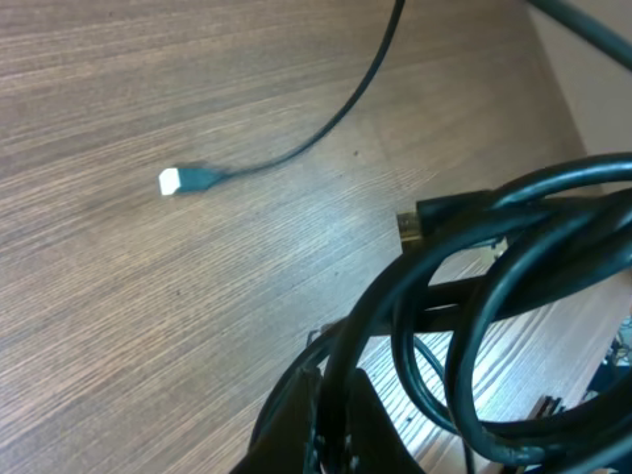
the surface at column 358, row 275 camera depth - 43.6 centimeters
the surface at column 497, row 406 z distance from camera - 51.5 centimeters
true distance the surface at column 98, row 91 to the surface at column 307, row 320 - 25.5 centimeters
how much farther the surface at column 307, row 320 is than the surface at column 98, row 91 - 6.1 centimeters
camera-to-surface at column 28, row 277 distance - 29.1 centimeters
camera depth of the surface at column 169, row 136 - 35.8 centimeters
